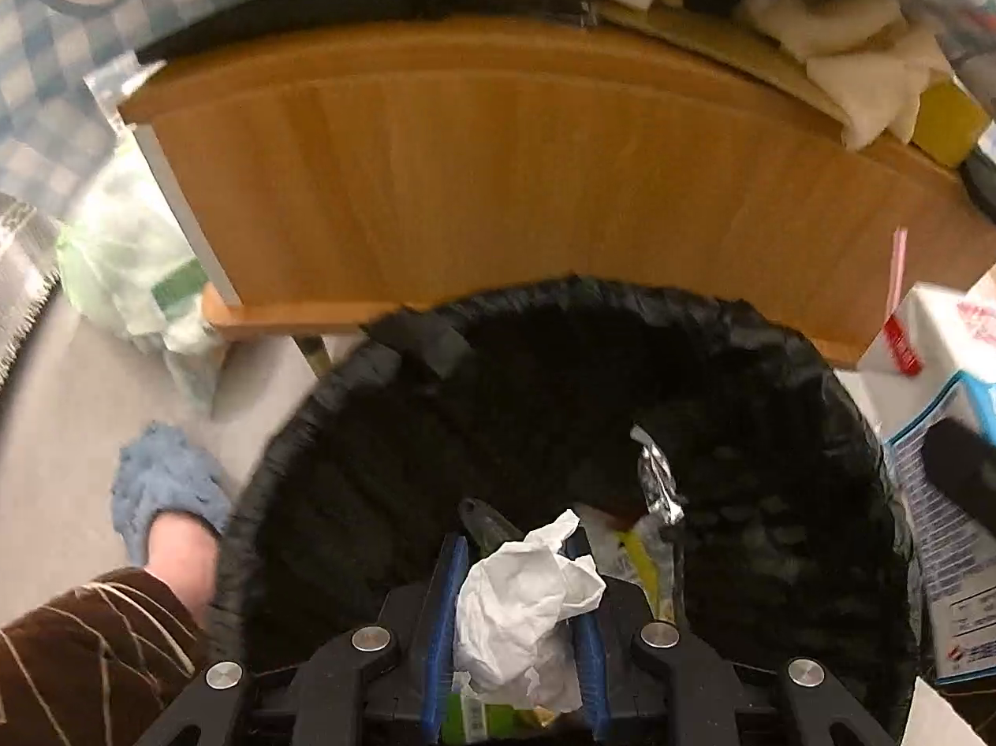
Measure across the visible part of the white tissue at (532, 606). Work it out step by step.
Real size ≈ 2.4 cm
Edges: (459, 592), (574, 615)
Size in the image = √((574 - 459)² + (615 - 592)²) = 117 px
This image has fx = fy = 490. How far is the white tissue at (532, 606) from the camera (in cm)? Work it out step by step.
Depth = focal length × real size / size in the image = 490 × 2.4 / 117 = 10.1 cm
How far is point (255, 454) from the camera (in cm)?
43.3
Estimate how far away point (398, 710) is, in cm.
6.4
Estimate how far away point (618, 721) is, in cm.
6.3
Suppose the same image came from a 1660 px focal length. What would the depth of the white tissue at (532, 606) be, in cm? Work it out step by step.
Depth = focal length × real size / size in the image = 1660 × 2.4 / 117 = 34.1 cm
